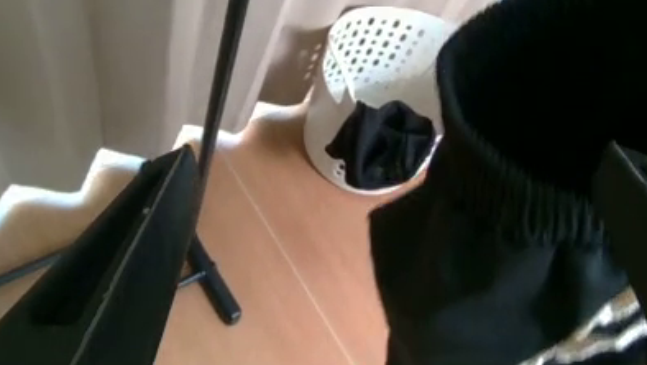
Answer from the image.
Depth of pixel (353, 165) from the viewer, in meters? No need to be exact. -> 1.10 metres
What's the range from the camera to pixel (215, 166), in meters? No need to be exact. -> 1.32 metres
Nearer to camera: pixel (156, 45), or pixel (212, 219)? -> pixel (156, 45)
